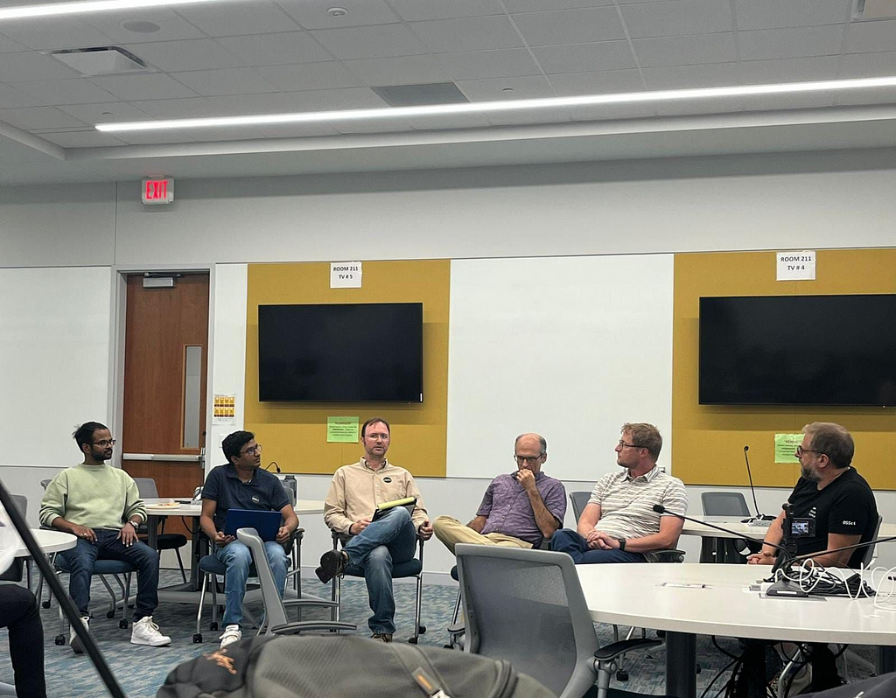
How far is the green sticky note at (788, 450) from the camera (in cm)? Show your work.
Endpoints: (788, 433), (788, 463)
True size ≈ 22.7 cm
Size in the image = 463 - 433 = 30 px
Focal length ≈ 1010 px
Distance from the camera = focal length · true size / size in the image = 1010 · 22.7 / 30 = 764.2 cm
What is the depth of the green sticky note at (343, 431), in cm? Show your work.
Endpoints: (326, 430), (359, 430)
True size ≈ 26.9 cm
Size in the image = 359 - 326 = 33 px
Distance from the camera = focal length · true size / size in the image = 1010 · 26.9 / 33 = 823.3 cm
